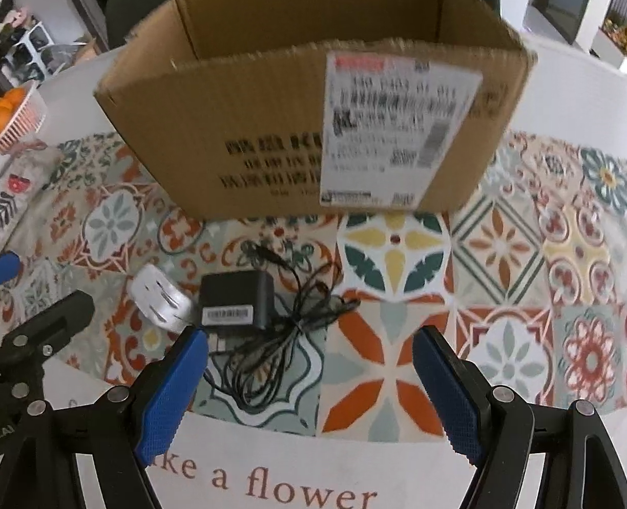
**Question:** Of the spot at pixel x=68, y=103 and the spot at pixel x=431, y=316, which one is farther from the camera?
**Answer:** Probably the spot at pixel x=68, y=103.

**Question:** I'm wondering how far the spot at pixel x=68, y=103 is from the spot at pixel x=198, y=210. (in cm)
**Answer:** roughly 48.2 cm

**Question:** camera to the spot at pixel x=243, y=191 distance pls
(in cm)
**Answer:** Maybe 21.8 cm.

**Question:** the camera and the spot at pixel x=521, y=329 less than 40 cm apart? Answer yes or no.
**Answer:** yes

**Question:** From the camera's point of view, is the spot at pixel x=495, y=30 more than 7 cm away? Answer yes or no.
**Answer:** yes

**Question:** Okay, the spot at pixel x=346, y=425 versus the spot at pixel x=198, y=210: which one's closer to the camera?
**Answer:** That would be the spot at pixel x=346, y=425.

